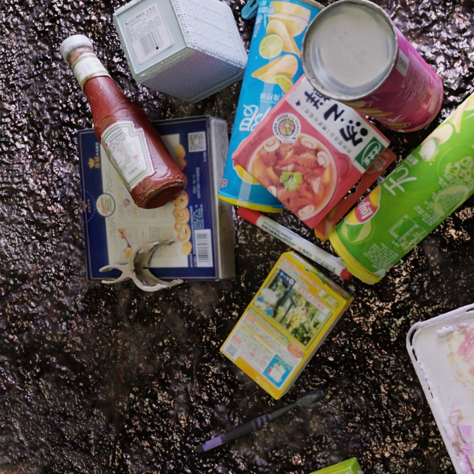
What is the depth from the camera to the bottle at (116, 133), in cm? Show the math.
Opposite edges: (66, 38), (169, 202)
Physical span across the line of sight ≈ 20.7 cm
Span in the image = √((169 − 66)² + (202 − 38)²) = 194 px
Focal length ≈ 600 px
Distance from the camera = focal length × physical span / span in the image = 600 × 20.7 / 194 = 64.0 cm
